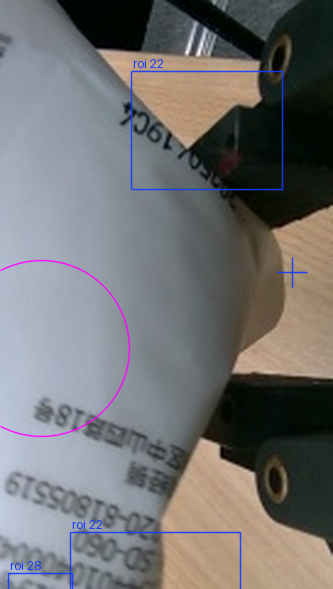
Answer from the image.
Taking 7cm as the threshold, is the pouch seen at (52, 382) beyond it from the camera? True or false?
false
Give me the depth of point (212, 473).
~19.9cm
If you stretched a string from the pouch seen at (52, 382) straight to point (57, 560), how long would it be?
~2.0cm
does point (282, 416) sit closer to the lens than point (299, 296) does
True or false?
true
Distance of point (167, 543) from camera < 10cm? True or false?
false
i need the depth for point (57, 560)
~5.3cm
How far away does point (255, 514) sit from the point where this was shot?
~18.1cm
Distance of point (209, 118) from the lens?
~21.9cm
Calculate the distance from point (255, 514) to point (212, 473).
~2.5cm
